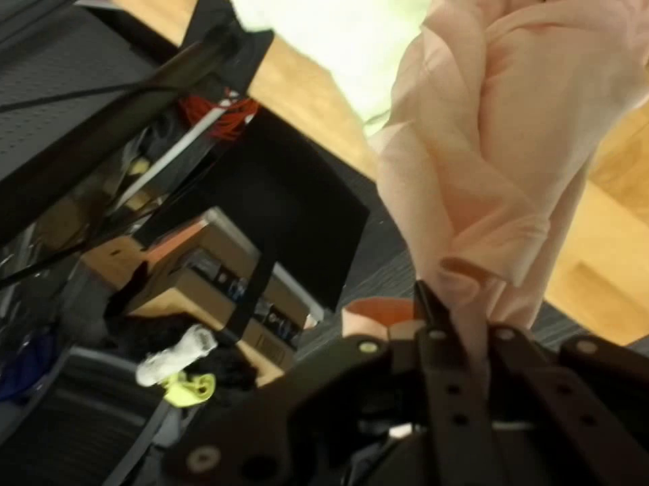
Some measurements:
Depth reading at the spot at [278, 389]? 0.10m
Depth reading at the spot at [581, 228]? 0.53m
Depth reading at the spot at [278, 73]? 0.51m
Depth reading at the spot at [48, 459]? 1.59m
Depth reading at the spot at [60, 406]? 1.69m
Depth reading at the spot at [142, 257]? 1.40m
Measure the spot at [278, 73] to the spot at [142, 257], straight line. 1.02m
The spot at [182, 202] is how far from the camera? 1.25m
